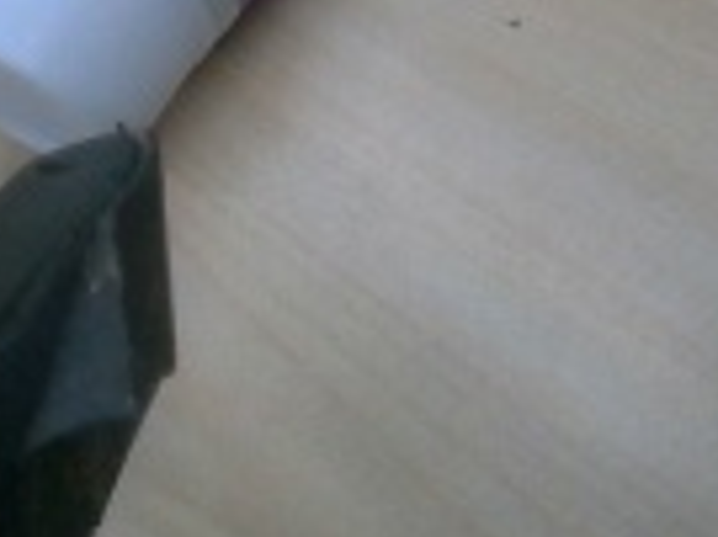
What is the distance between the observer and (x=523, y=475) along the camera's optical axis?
0.410 feet

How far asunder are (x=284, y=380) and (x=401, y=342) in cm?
1.3

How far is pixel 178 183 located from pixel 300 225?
0.016 meters

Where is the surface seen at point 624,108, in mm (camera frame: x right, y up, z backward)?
(32, 19, -138)

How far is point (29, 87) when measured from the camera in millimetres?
117

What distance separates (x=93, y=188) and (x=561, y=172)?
2.62 inches

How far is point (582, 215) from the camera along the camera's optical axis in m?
0.134

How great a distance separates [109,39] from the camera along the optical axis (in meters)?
0.118

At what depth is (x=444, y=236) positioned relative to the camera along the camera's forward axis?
13.5 cm

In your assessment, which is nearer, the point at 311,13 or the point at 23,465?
the point at 23,465

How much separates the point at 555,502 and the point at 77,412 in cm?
6.1

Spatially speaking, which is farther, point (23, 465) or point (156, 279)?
point (156, 279)

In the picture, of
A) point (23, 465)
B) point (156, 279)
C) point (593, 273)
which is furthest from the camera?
point (593, 273)

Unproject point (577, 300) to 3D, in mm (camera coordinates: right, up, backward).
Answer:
(25, -3, -130)

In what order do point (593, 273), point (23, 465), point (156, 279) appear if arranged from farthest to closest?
point (593, 273) → point (156, 279) → point (23, 465)

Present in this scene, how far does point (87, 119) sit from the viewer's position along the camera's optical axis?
0.120 m

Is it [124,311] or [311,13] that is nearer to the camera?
[124,311]

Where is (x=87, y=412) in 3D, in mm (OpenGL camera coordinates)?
(-18, -9, -81)

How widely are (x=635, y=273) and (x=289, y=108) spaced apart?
46 millimetres

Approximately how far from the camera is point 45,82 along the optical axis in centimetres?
11.6

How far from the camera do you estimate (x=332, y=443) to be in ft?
0.420

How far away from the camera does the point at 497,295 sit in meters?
0.132
